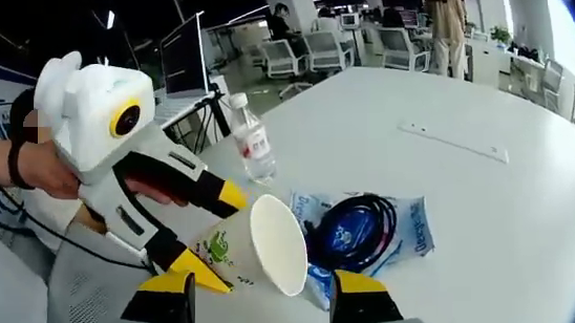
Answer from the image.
Q1. Compared with 4 centimeters, is the bottle near (249, 131) narrower?
A1. no

Q2. From the white paper cup near (256, 249), in which camera directions and by how much does the bottle near (249, 131) lie? Left/right, up/down, forward/back please.
A2. 1.2 centimeters to the left, then 11.7 centimeters up, then 24.0 centimeters forward

